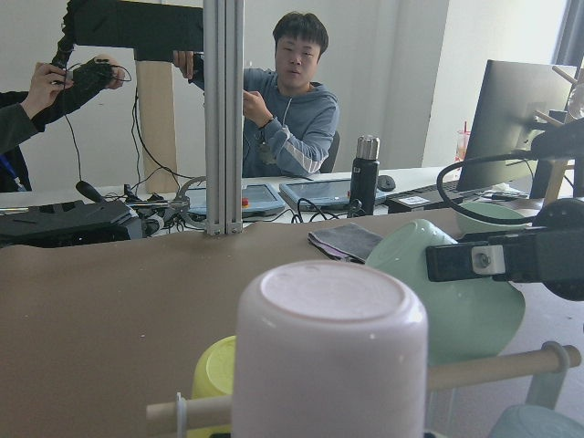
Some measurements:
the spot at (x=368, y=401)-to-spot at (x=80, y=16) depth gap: 0.988 m
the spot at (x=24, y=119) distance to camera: 1.124 m
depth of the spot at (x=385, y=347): 0.122 m
